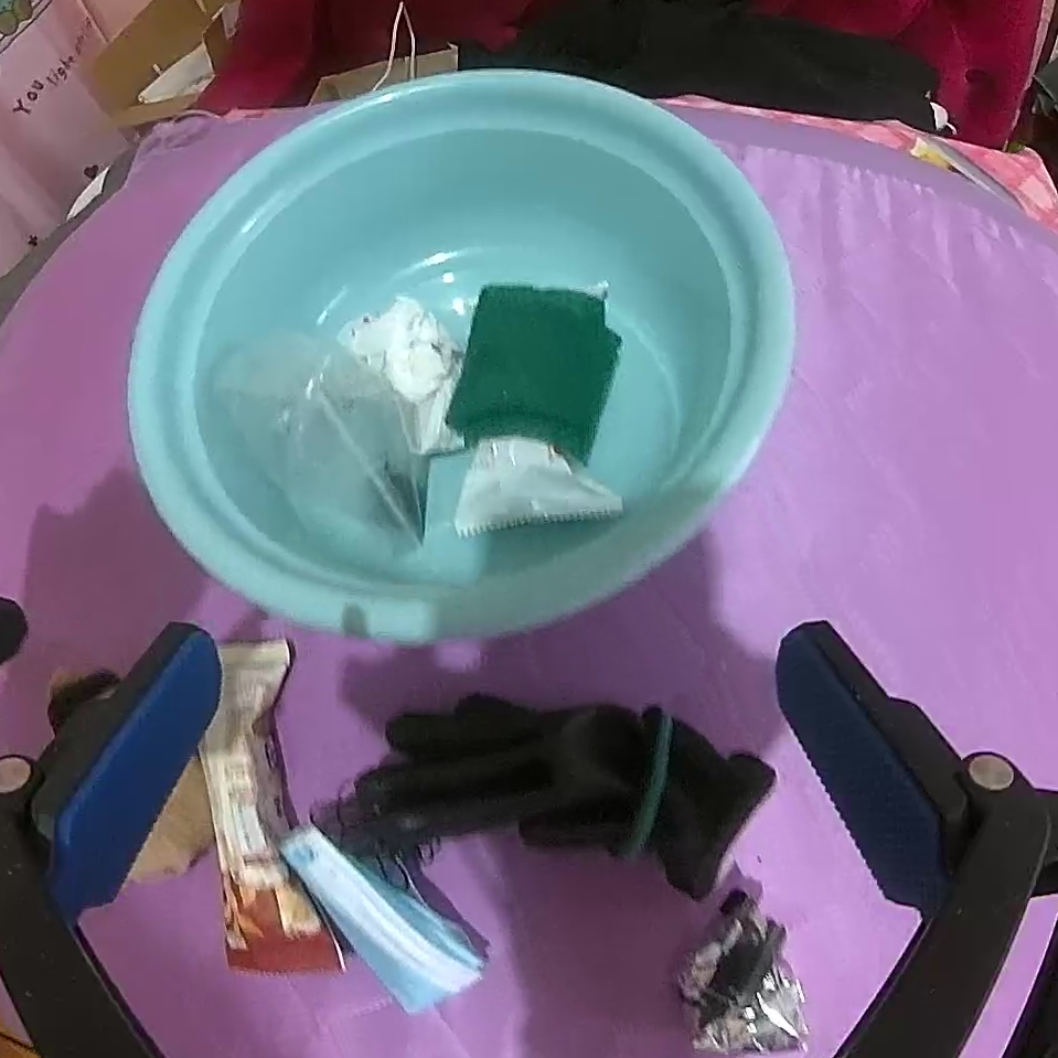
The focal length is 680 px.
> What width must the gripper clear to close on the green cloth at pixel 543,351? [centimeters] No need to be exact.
Around 6 centimeters
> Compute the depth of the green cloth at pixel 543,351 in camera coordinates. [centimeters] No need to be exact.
Around 28 centimeters
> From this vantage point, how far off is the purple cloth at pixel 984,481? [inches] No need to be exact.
Around 10 inches
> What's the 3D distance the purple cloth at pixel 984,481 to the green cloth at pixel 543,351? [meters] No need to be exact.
Around 0.22 meters
